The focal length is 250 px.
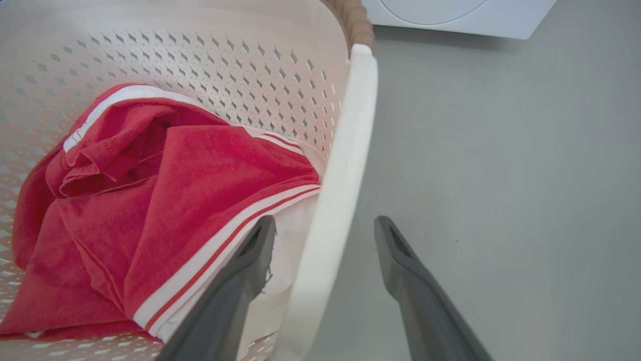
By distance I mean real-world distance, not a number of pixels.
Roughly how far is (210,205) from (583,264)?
277 mm

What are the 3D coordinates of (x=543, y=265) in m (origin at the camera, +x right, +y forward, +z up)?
(0.173, 0.186, -0.066)

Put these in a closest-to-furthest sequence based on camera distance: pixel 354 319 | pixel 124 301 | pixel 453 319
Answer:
pixel 453 319 → pixel 124 301 → pixel 354 319

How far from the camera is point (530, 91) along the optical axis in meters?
0.23

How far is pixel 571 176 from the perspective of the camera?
20.5 centimetres

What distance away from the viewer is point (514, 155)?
216mm

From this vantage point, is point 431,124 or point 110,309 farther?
point 431,124

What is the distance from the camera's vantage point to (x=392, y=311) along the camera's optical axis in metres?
0.19

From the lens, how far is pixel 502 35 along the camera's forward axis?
21.1 centimetres

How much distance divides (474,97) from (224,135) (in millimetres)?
226

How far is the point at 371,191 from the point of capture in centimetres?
21.9

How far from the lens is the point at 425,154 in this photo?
226mm

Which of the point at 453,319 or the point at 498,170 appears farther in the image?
the point at 498,170

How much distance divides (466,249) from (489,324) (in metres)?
0.06

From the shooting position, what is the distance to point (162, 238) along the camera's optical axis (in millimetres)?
140

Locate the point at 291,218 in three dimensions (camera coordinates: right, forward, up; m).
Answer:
(-0.020, 0.167, -0.026)

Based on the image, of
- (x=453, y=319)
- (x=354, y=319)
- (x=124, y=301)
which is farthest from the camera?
(x=354, y=319)

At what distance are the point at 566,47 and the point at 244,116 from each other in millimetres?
321

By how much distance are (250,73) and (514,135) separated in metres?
0.23

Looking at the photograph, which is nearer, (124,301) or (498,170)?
(124,301)

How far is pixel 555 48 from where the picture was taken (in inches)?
9.27

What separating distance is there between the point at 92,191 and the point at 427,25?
0.29 metres

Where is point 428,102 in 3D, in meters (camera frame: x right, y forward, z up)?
(0.103, 0.237, 0.074)
